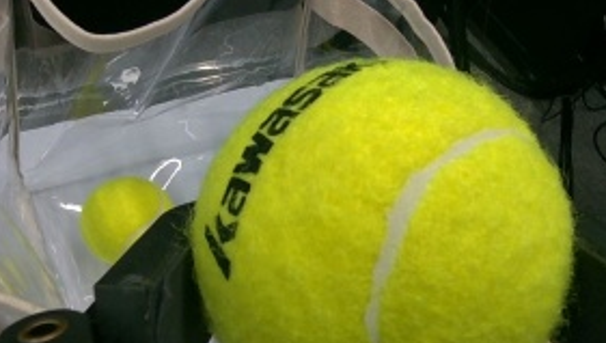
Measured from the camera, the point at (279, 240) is 65 millimetres away.
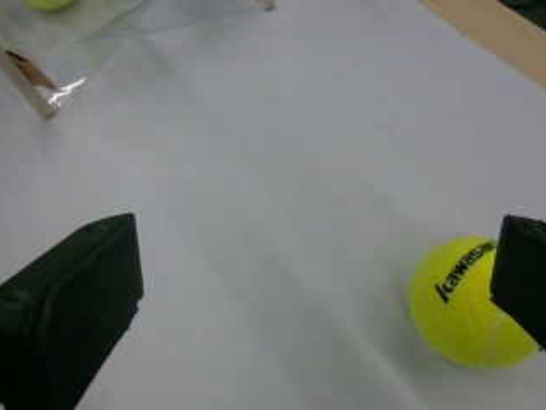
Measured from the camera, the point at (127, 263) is 80 millimetres away.
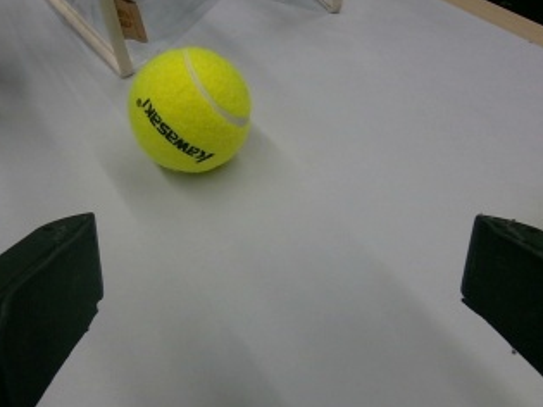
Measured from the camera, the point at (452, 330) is 179 millimetres away.
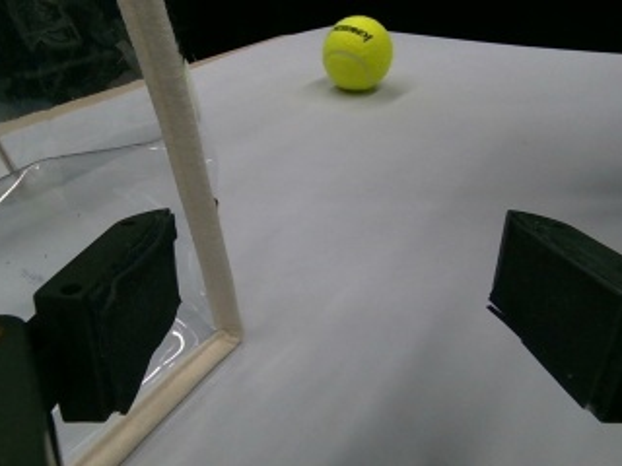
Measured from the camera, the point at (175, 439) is 145 millimetres away.
